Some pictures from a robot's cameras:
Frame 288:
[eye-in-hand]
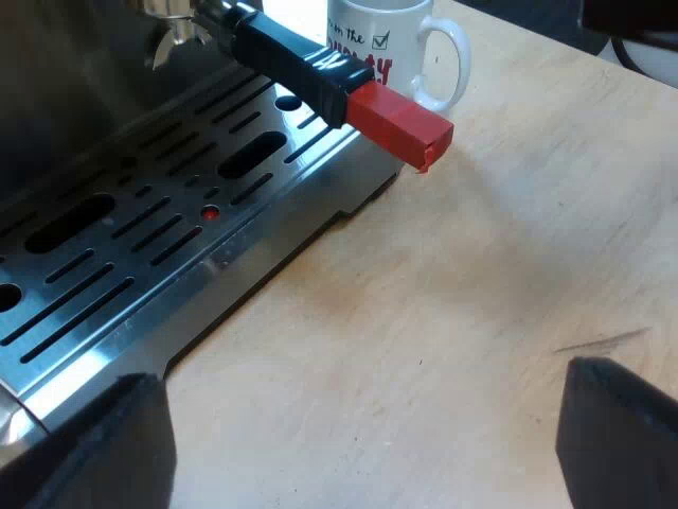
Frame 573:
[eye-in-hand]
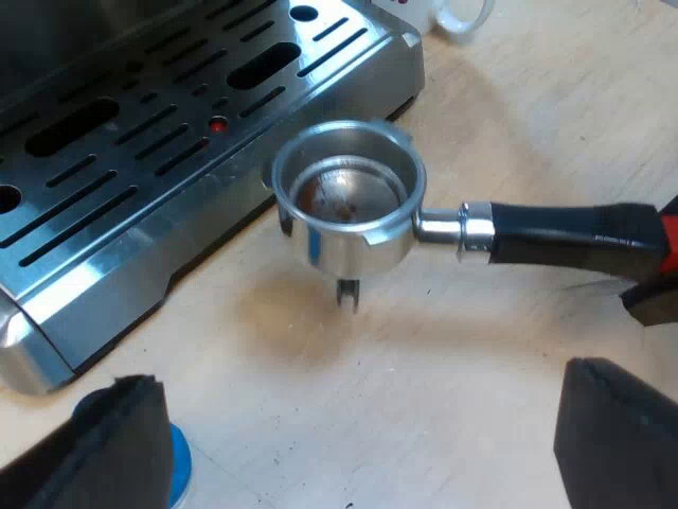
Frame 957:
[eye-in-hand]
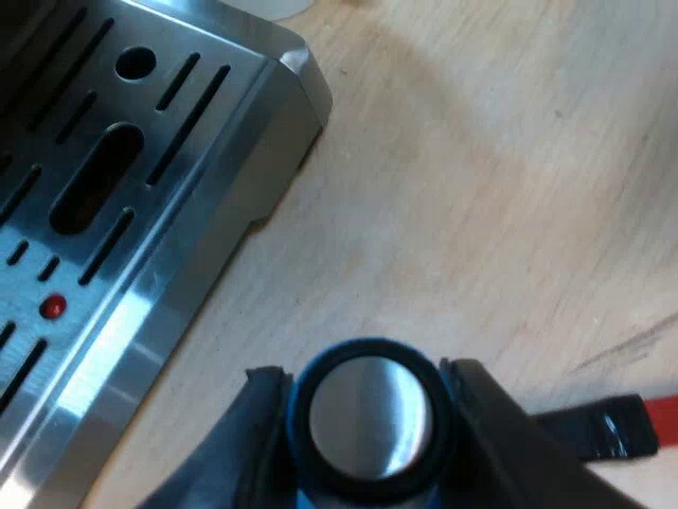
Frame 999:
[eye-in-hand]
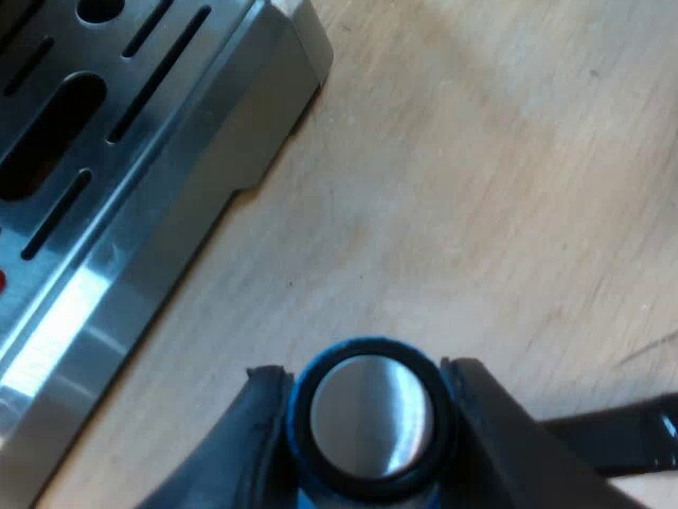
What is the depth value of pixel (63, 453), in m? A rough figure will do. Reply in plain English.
The camera sees pixel (63, 453) at a depth of 0.23 meters.
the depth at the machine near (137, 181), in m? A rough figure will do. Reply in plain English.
The machine near (137, 181) is at a depth of 0.22 meters.
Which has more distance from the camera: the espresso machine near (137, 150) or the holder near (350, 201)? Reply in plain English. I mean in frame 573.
Measured from the camera, the farther of the holder near (350, 201) and the espresso machine near (137, 150) is the espresso machine.
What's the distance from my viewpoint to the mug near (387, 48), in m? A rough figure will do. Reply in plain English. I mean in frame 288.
The distance from the camera to the mug near (387, 48) is 0.48 meters.
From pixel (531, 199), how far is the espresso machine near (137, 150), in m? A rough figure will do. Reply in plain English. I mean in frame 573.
In the real scene, pixel (531, 199) and the espresso machine near (137, 150) are separated by 0.25 meters, point to point.
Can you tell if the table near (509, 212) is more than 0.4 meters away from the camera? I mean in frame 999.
No.
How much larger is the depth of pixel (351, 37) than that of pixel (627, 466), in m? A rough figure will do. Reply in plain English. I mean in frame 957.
The range offset of pixel (351, 37) beyond pixel (627, 466) is 0.09 meters.
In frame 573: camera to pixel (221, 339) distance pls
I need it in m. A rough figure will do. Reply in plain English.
The camera is separated from pixel (221, 339) by 0.35 meters.
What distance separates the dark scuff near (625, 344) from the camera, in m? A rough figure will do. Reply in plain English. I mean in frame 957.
The camera depth at the dark scuff near (625, 344) is 0.30 meters.
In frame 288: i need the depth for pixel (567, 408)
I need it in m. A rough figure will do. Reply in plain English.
The distance from the camera to pixel (567, 408) comes out to 0.12 meters.
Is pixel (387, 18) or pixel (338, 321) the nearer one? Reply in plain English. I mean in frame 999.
Of pixel (387, 18) and pixel (338, 321), the shallower in depth is pixel (338, 321).
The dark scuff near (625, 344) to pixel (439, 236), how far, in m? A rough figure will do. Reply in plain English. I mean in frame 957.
Pixel (439, 236) lies at a distance from the dark scuff near (625, 344) of about 0.10 meters.
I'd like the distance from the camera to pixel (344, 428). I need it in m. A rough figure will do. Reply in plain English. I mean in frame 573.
Pixel (344, 428) sits 0.32 meters from the camera.
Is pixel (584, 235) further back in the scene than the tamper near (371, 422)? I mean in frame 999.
Yes.
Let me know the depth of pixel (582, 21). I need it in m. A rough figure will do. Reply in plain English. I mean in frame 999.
In camera coordinates, pixel (582, 21) has a depth of 0.31 meters.
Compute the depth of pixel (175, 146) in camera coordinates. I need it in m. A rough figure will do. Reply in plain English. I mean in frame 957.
The distance between the lens and pixel (175, 146) is 0.28 meters.
